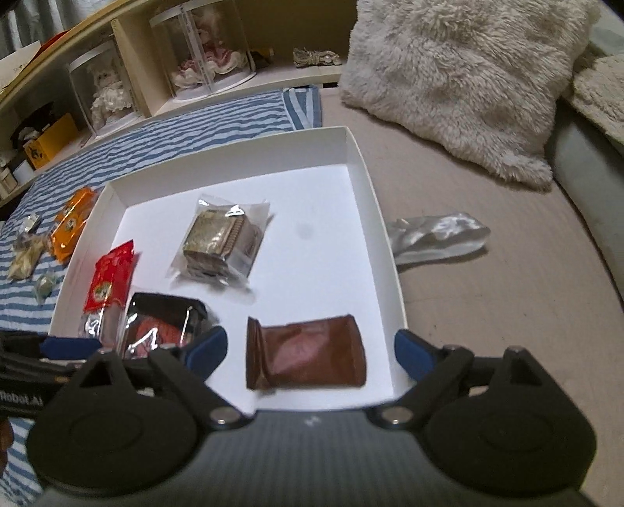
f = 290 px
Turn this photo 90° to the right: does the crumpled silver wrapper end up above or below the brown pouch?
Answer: below
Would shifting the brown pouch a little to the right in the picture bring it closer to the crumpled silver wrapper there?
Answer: yes
